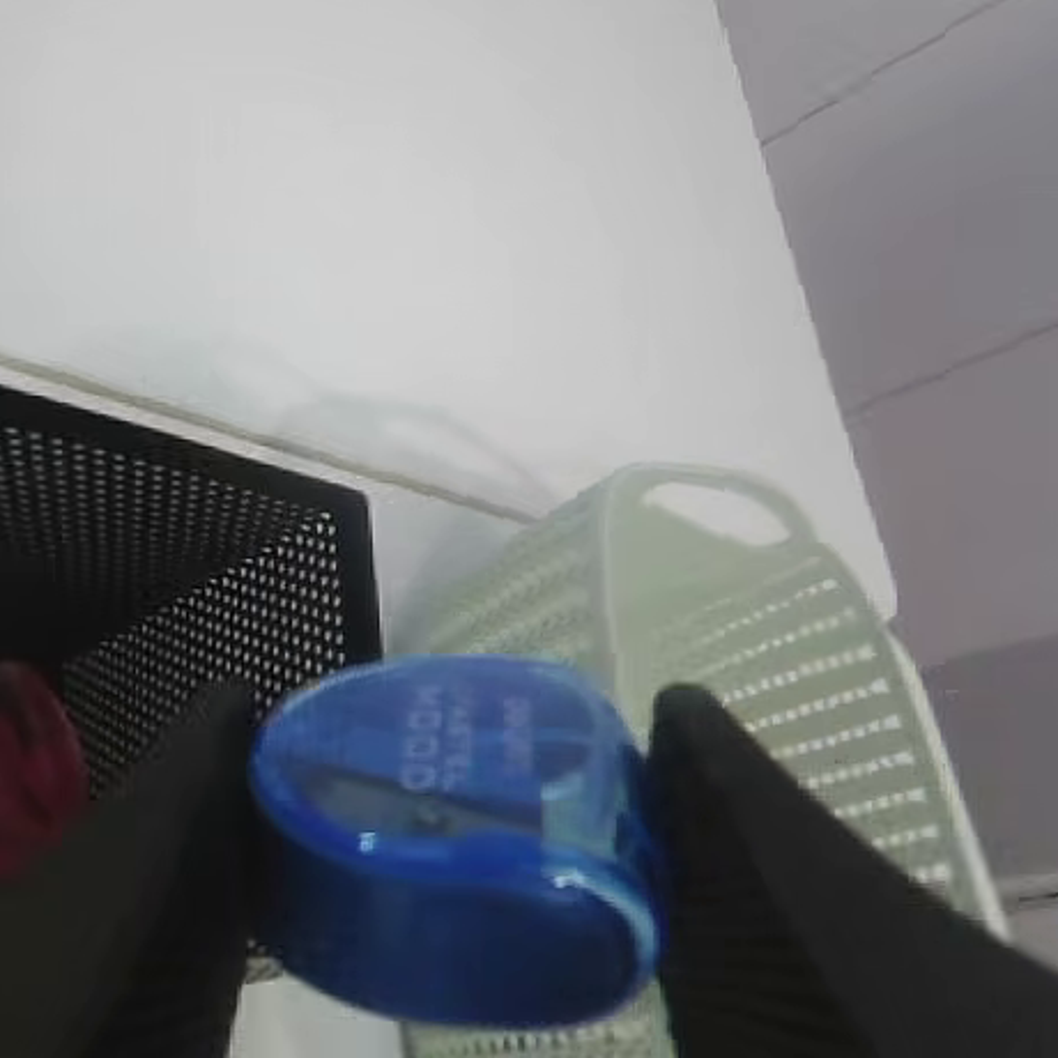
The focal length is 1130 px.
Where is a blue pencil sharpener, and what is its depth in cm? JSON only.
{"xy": [454, 833], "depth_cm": 9.1}
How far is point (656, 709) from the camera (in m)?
0.11
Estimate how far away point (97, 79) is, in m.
0.34
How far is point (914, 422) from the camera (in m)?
1.51
